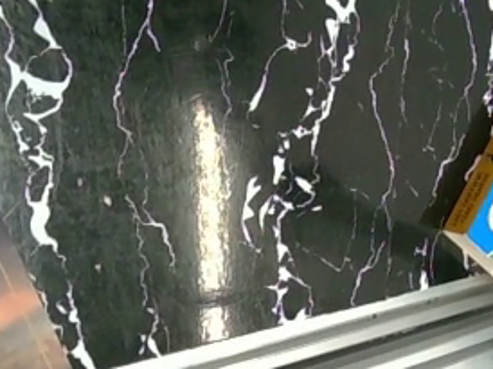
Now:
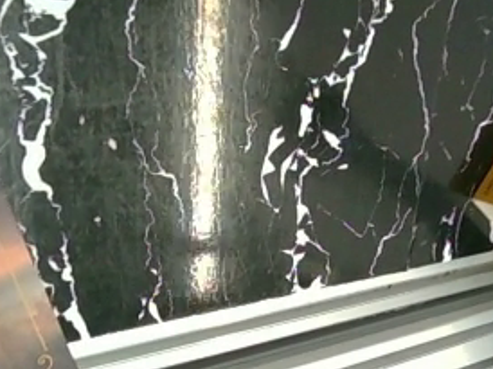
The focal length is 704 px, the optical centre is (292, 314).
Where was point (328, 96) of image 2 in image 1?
[297, 147]
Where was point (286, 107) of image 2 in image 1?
[260, 159]
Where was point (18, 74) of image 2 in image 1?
[24, 147]
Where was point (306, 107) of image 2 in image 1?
[278, 158]
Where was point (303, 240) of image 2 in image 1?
[285, 276]
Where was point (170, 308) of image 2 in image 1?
[167, 343]
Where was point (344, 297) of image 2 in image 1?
[330, 328]
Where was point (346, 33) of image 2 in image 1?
[309, 91]
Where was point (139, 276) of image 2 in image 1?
[137, 315]
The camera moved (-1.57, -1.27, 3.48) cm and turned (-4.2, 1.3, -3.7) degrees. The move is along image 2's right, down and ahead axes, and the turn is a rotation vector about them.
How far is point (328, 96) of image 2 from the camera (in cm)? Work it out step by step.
In image 1: (297, 147)
Lens distortion: small
Without the rotation = (297, 147) rotated by (4.2, -1.3, 3.7) degrees = (294, 92)
Parallax in x = 294 - 328 = -34 px
Pixels from centre = 294 - 292 = 2 px
Depth = (focal length * move right - pixels from centre * move ahead) / parallax = (704 * (-1.57) - 2 * 3.48) / (-34) = (-1105.28 - 6.96) / (-34) = -1112.24 / (-34) = 32.7 cm
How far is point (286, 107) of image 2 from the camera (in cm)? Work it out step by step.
In image 1: (260, 159)
Lens distortion: small
Without the rotation = (260, 159) rotated by (4.2, -1.3, 3.7) degrees = (255, 101)
Parallax in x = 255 - 286 = -31 px
Pixels from centre = 255 - 292 = -37 px
Depth = (focal length * move right - pixels from centre * move ahead) / parallax = (704 * (-1.57) - (-37) * 3.48) / (-31) = (-1105.28 - (-128.76)) / (-31) = -976.52 / (-31) = 31.5 cm
